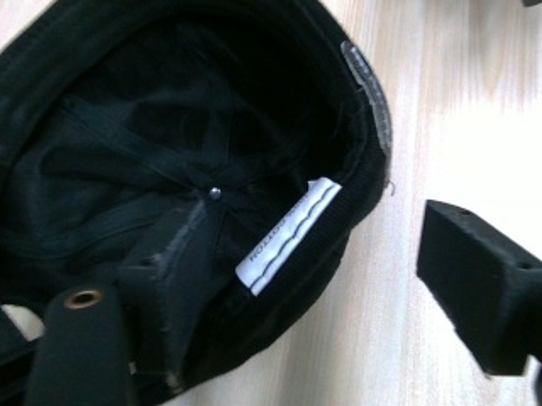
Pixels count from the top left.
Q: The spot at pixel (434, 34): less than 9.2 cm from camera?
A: No
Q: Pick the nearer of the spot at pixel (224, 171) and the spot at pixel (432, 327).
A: The spot at pixel (432, 327)
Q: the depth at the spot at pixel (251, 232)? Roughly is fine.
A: Approximately 19 cm
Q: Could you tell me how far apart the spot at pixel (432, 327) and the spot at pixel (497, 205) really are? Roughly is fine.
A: Approximately 7 cm
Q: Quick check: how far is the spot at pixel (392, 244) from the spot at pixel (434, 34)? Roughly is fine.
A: Approximately 13 cm
